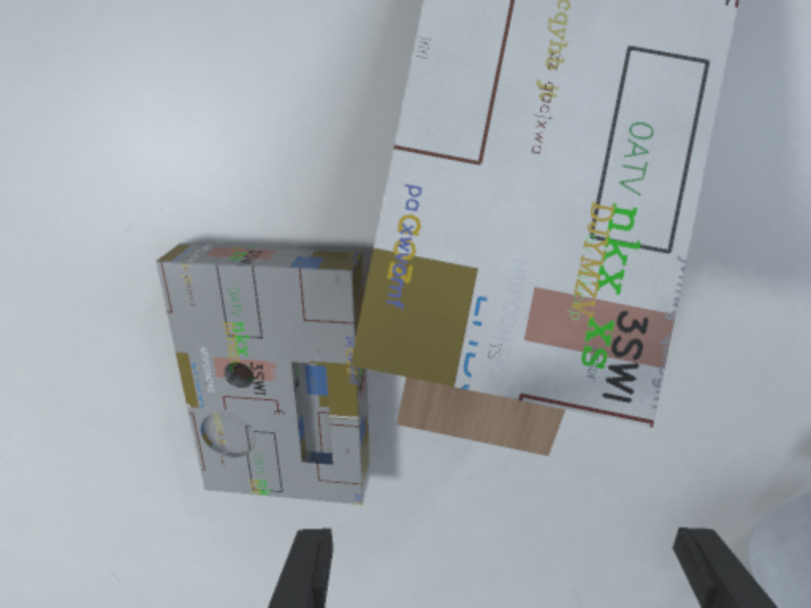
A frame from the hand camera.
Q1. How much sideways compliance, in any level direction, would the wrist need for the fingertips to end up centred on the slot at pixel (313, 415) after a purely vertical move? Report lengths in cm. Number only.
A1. 10.4

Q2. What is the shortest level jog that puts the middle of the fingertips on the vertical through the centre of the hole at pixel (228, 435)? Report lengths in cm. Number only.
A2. 15.3

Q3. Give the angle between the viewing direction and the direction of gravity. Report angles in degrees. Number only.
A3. 28

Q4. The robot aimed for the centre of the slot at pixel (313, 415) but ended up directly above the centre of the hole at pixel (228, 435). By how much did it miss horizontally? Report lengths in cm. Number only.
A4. 5.0

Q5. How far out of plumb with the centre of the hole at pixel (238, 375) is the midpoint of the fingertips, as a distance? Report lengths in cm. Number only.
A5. 12.7

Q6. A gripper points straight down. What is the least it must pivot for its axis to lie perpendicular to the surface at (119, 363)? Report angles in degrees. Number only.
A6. 0

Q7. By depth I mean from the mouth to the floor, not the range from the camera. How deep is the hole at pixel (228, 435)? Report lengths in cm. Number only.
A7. 0.4

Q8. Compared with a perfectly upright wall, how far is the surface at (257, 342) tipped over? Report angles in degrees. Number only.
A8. 90

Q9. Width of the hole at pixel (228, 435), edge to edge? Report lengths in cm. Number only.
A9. 3.0

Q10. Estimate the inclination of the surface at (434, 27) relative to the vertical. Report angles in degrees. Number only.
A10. 63

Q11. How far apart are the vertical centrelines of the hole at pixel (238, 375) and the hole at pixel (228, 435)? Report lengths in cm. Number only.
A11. 4.0

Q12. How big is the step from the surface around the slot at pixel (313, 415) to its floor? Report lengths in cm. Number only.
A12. 0.9

